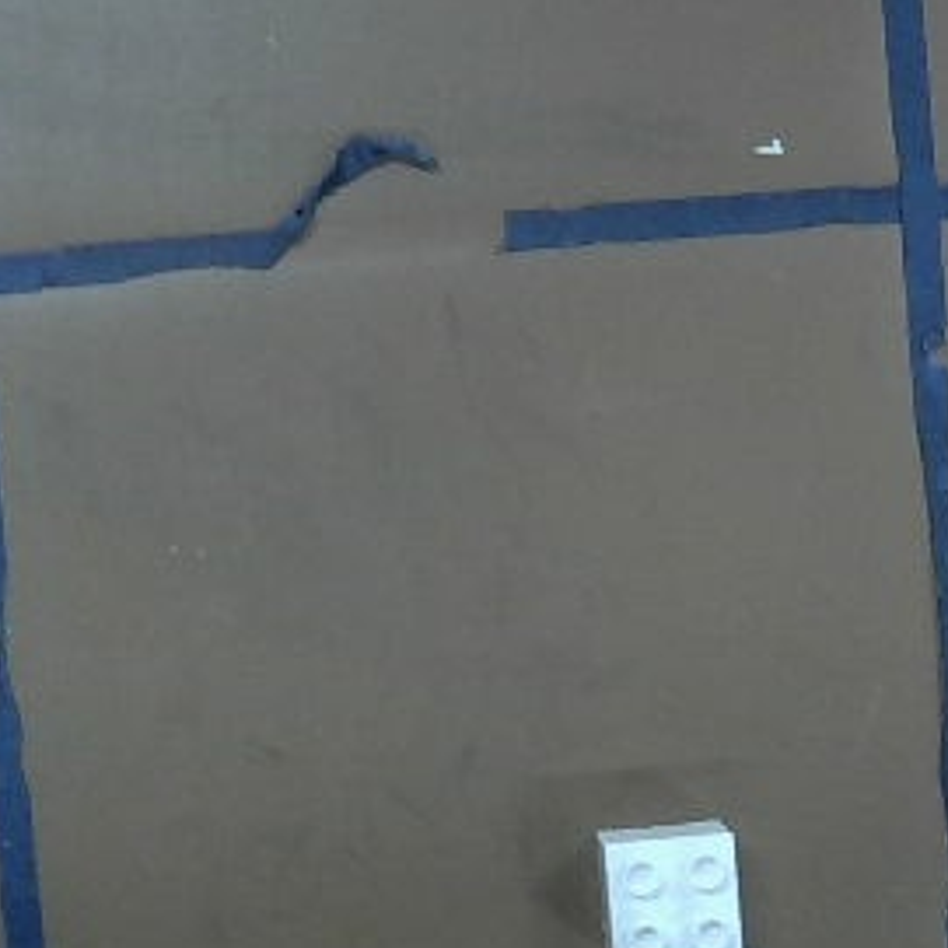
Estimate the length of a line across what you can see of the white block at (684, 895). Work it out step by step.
True size ≈ 3.1 cm
Edge pixels: (607, 902), (736, 891)
Size in the image = √((736 − 607)² + (902 − 891)²) = 129 px
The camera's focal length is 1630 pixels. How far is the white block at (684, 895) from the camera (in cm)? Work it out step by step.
Depth = focal length × true size ÷ size in the image = 1630 × 3.1 ÷ 129 = 39.2 cm
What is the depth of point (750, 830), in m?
0.411
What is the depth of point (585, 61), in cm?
39.9
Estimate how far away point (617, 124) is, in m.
0.400
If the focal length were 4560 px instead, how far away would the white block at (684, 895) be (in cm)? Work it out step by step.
Depth = focal length × true size ÷ size in the image = 4560 × 3.1 ÷ 129 = 109.6 cm
